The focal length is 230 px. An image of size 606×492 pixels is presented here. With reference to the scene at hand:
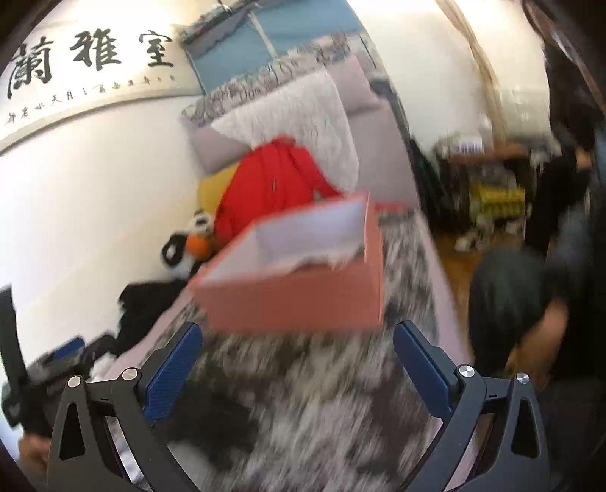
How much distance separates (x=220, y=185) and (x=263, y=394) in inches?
35.40

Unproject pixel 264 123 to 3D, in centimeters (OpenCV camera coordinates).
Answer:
(-13.6, -54.5, 83.0)

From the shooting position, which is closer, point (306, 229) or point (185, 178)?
point (306, 229)

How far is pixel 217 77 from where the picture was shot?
1.033 meters

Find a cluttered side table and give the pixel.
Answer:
(492,182)

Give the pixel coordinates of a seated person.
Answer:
[549,284]

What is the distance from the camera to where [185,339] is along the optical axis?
90 mm

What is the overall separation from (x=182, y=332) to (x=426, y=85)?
1.782 m

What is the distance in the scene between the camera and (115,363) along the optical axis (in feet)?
1.662

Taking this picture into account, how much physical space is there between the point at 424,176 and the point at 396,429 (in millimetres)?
1149

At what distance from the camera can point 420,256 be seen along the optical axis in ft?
1.643

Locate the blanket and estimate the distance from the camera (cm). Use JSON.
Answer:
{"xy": [322, 397], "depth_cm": 27.9}

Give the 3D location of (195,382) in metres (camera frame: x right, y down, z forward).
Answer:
(-0.195, 0.239, 0.369)

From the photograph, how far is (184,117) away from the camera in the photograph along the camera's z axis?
98.8 centimetres

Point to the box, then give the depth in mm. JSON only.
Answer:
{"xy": [295, 299], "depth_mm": 355}

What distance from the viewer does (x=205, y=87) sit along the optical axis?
1.086m

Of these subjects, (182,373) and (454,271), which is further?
(454,271)

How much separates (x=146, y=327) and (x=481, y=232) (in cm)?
155.9

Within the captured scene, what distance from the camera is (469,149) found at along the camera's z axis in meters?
0.901

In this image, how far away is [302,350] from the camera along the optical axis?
37.2 cm

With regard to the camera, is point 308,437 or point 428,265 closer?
point 308,437
